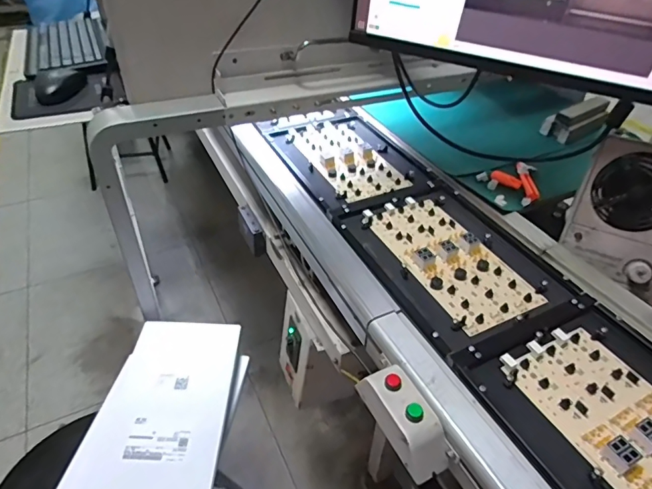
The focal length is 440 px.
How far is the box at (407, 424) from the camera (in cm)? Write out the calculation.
Opposite edges: (396, 364), (416, 483)
Real size: about 12.7 cm
Apparent size = sqrt((416 - 396)^2 + (483 - 364)^2) = 121 px
Depth = focal length * real size / apparent size = 440 * 12.7 / 121 = 46.2 cm
